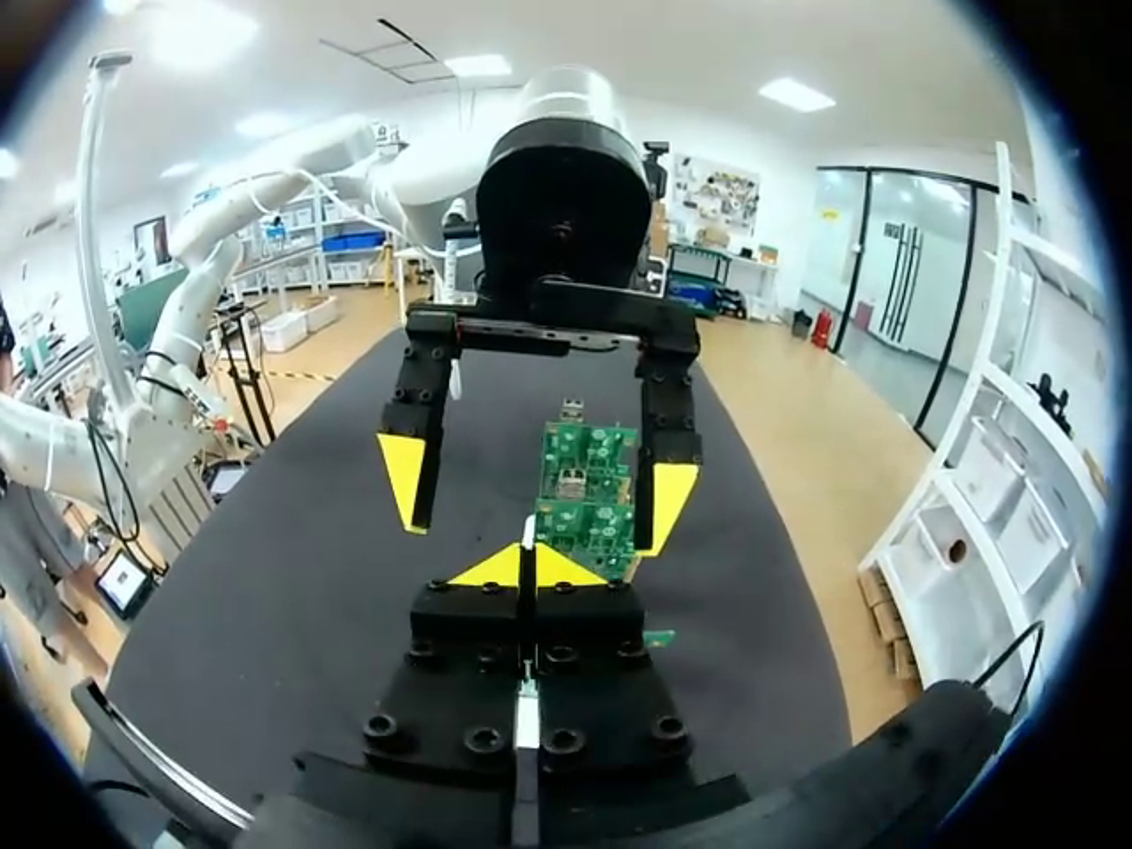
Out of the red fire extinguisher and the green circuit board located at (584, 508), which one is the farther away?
red fire extinguisher
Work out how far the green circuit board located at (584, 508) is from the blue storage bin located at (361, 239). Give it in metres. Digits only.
4.769
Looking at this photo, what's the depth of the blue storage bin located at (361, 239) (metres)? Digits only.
3.829
